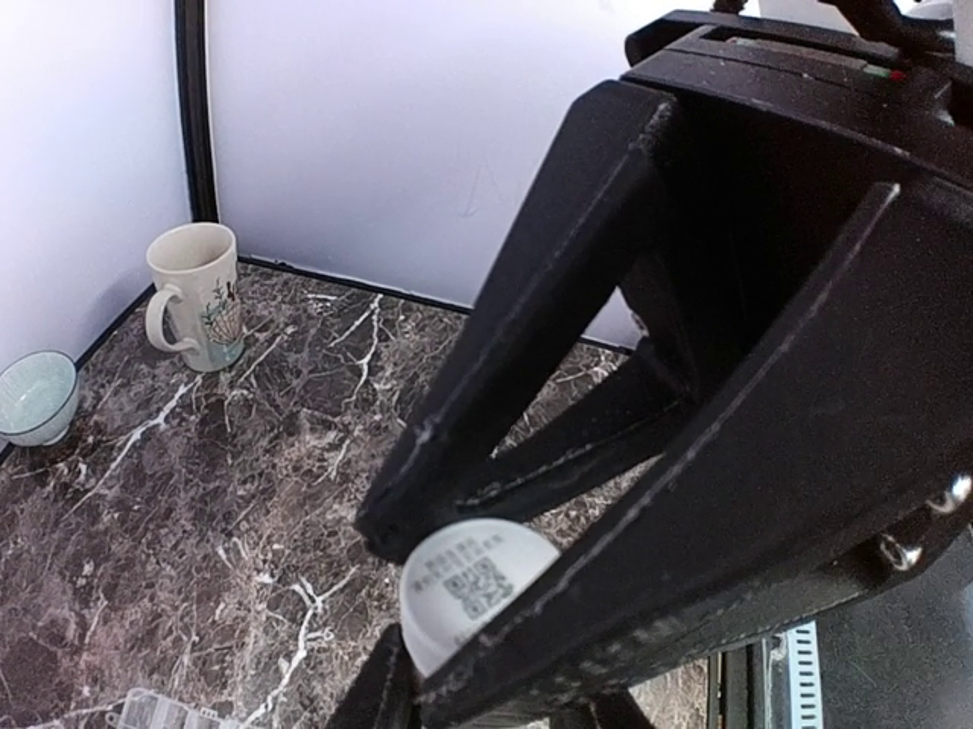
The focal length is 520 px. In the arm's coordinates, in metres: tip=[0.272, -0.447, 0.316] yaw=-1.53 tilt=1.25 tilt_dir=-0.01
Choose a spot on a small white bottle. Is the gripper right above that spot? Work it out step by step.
Small white bottle: at (456, 585)
Spot straight below the gripper: (486, 643)
Offset right in the picture ~ -0.009 m
Offset up in the picture ~ -0.001 m
Picture right, in the arm's axes = (cos(yaw), sin(yaw)) = (cos(-1.53), sin(-1.53)) = (0.041, -0.999)
Picture up, in the arm's axes = (-sin(yaw), cos(yaw)) = (0.999, 0.041)
Move = offset right * picture right + offset up * picture up = -0.009 * (0.041, -0.999) + (-0.001) * (0.999, 0.041) = (-0.001, 0.009) m
New position = tip + move = (0.272, -0.447) + (-0.001, 0.009) = (0.271, -0.438) m
Distance to move = sqrt((-0.001)**2 + 0.009**2) = 0.009 m
Lined up (within 0.02 m)? 0.009 < 0.02, so yes
